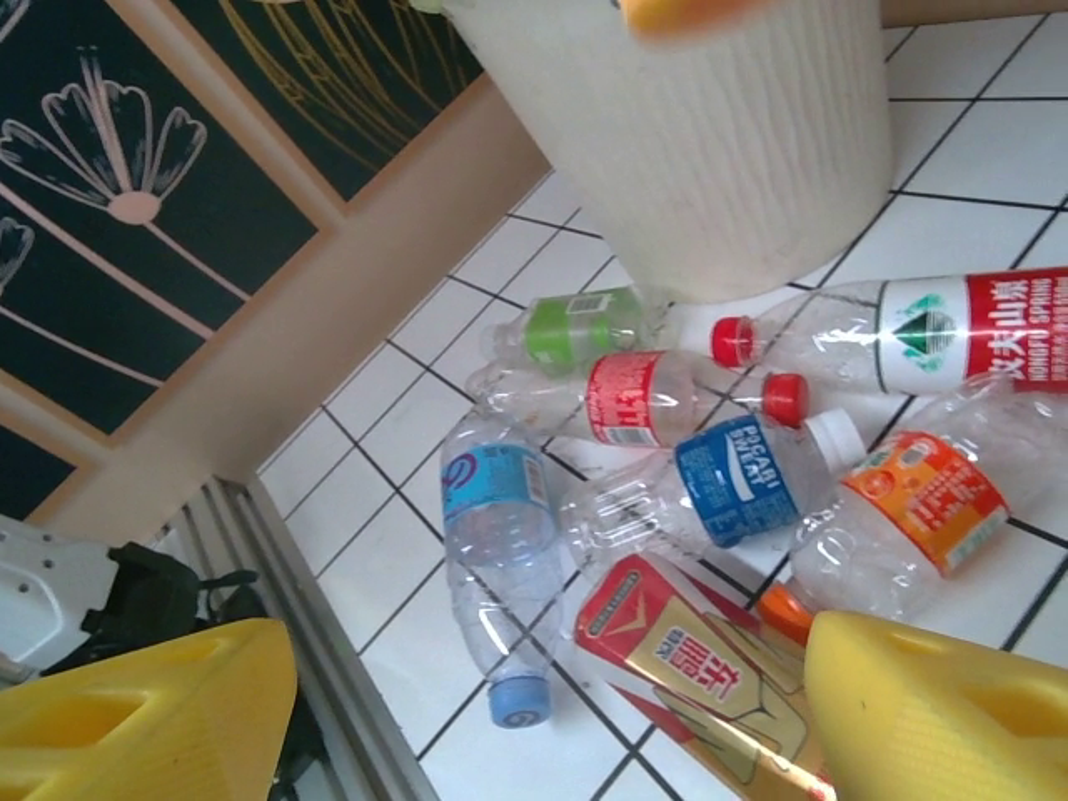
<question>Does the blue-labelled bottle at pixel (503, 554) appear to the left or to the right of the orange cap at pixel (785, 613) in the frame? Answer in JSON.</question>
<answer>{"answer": "left"}</answer>
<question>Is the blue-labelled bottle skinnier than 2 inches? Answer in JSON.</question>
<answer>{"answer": false}</answer>
